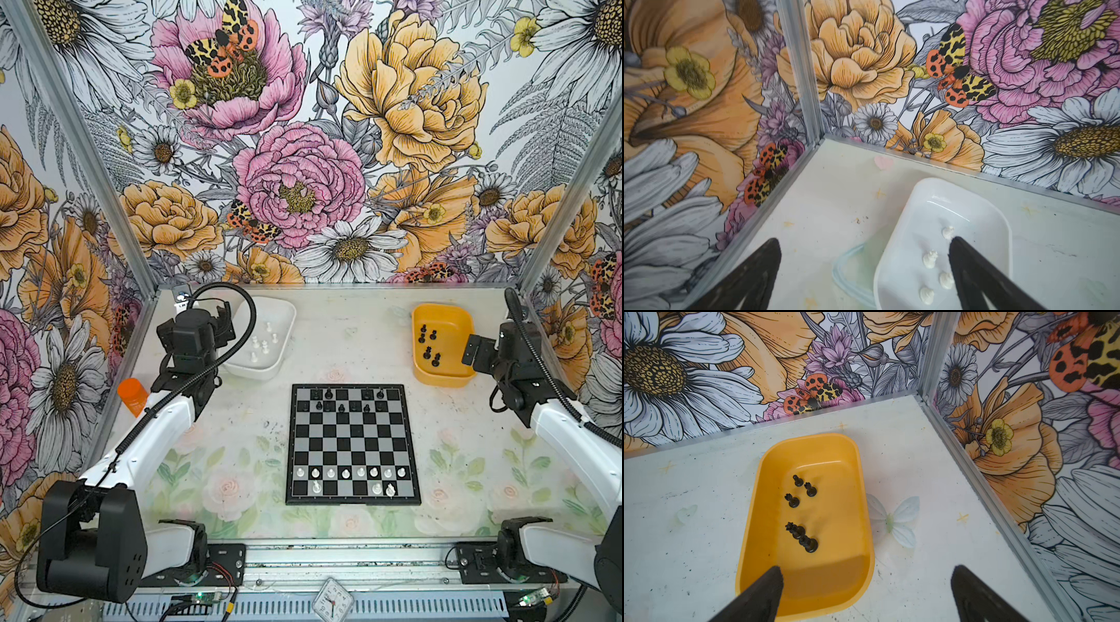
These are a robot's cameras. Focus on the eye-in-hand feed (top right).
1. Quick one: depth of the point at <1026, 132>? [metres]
0.378 metres.
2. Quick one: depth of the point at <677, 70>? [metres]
0.228 metres.
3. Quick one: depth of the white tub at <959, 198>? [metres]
0.362 metres.
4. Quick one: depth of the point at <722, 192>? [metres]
0.322 metres.
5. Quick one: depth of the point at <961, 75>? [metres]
0.354 metres.
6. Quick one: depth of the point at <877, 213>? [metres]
0.371 metres.
